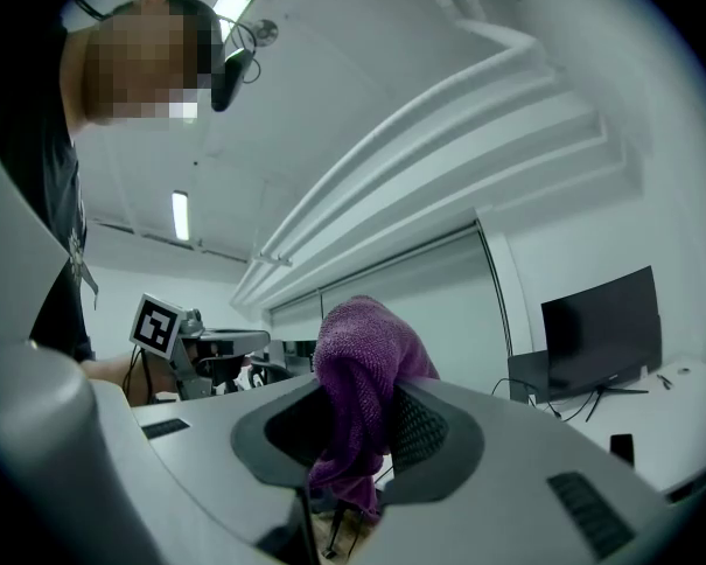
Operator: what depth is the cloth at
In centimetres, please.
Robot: About 7.8 cm
